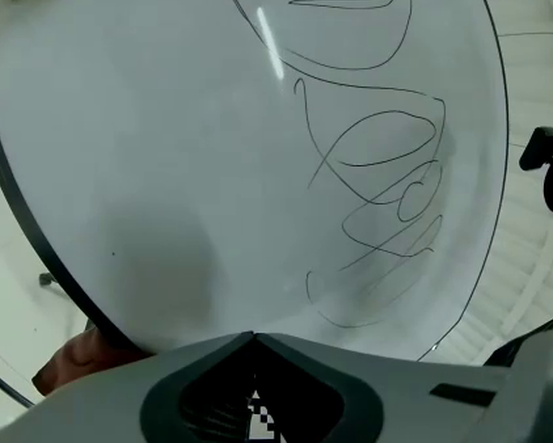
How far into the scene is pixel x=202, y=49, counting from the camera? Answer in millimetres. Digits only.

110

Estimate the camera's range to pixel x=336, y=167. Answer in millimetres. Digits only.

178

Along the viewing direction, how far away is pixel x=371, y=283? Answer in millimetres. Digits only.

265

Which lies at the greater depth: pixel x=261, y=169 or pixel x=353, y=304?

pixel x=353, y=304

